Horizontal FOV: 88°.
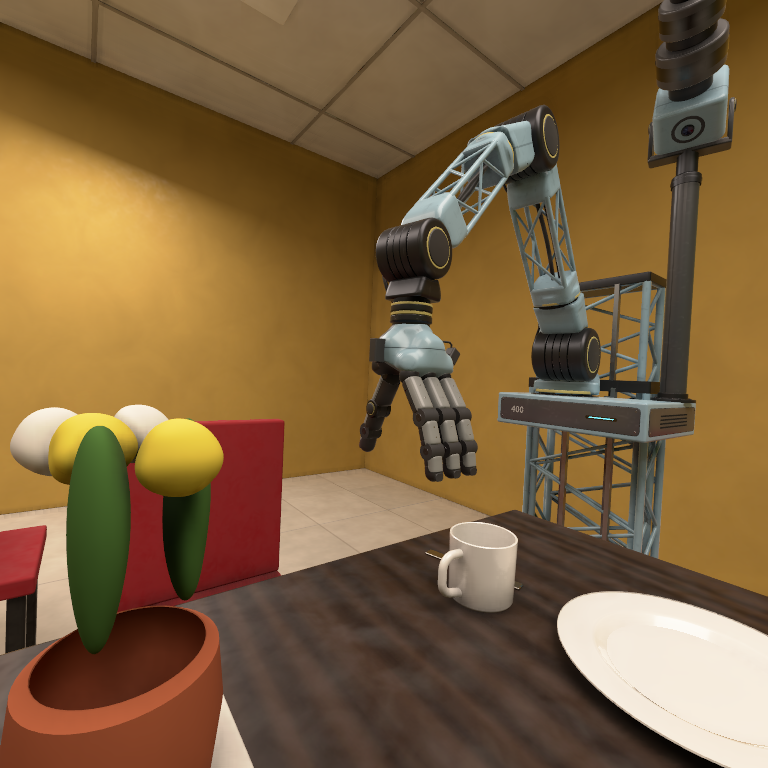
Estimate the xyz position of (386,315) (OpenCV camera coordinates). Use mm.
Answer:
(26, -716, 4142)

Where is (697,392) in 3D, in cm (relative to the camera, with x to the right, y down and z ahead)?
(160.6, 4.4, 203.1)

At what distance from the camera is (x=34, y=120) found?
104.02 inches

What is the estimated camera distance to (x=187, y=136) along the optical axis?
10.477 feet

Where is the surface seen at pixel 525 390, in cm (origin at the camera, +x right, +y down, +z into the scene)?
(100.7, 4.6, 282.0)

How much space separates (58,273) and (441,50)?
2.994m

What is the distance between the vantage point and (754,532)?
1.847 meters

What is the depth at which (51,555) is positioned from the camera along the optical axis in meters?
2.121

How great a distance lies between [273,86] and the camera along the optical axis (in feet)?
9.768

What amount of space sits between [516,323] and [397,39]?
6.540ft

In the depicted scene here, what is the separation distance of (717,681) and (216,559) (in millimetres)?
1046

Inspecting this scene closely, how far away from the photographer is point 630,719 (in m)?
0.353

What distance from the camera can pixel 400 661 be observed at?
0.412 meters

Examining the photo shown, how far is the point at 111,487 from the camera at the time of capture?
0.211 meters

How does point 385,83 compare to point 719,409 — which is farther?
point 385,83

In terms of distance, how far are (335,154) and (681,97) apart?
360.8 centimetres

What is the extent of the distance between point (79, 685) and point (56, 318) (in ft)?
10.740

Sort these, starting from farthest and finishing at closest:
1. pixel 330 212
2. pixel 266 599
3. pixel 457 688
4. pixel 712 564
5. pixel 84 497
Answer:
pixel 330 212, pixel 712 564, pixel 266 599, pixel 457 688, pixel 84 497

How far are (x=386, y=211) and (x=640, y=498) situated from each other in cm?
388.5

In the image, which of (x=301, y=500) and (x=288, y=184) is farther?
(x=288, y=184)

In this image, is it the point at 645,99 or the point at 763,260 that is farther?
the point at 645,99

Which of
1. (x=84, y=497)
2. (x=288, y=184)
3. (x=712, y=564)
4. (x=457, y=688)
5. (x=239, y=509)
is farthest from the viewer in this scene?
(x=288, y=184)

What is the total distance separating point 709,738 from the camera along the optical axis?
0.320 m
